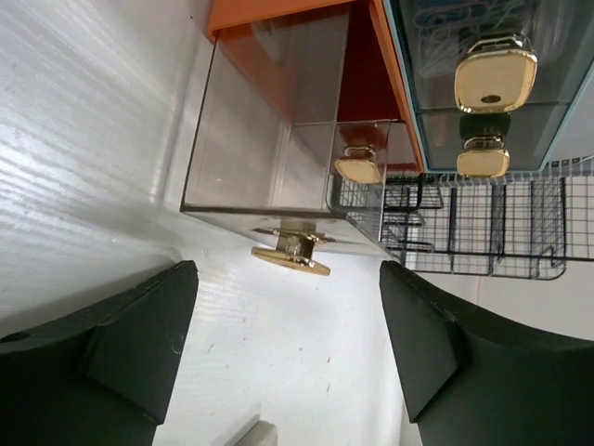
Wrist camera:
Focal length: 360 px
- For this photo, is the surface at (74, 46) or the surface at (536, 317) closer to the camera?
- The surface at (74, 46).
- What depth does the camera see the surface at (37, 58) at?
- 97 millimetres.
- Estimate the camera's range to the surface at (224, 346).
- 180 millimetres.
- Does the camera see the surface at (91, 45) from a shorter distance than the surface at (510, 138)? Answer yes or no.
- Yes.
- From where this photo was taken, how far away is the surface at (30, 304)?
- 98 millimetres.
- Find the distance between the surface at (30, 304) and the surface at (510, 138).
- 228 millimetres.
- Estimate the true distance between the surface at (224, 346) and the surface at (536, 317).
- 789 millimetres.
